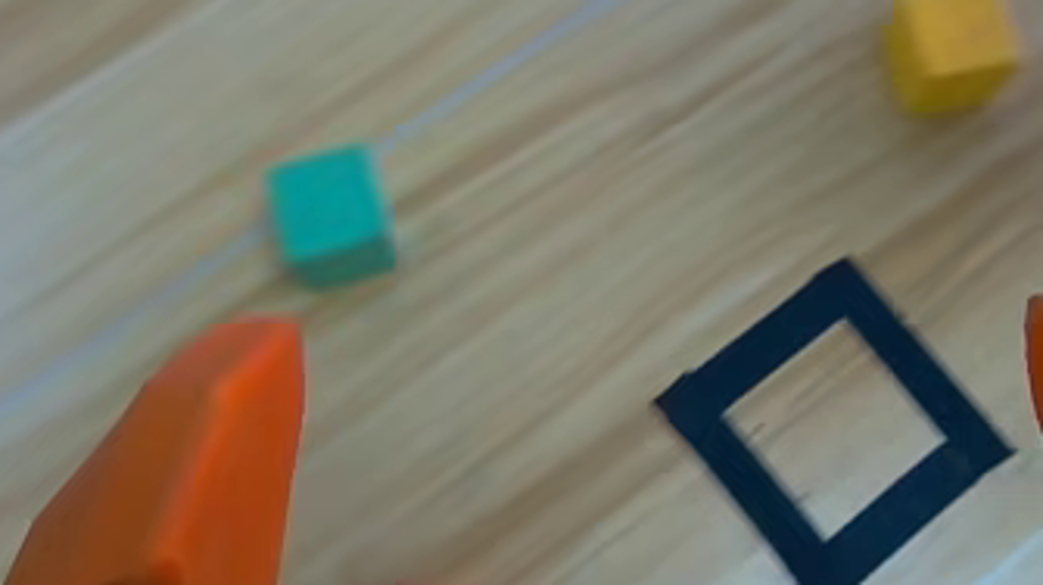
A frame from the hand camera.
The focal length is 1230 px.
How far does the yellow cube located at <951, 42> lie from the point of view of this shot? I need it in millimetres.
about 489 mm
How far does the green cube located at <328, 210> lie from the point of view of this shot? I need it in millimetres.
about 463 mm
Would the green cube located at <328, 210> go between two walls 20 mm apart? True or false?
false
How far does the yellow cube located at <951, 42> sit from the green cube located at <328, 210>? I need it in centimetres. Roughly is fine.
about 25 cm
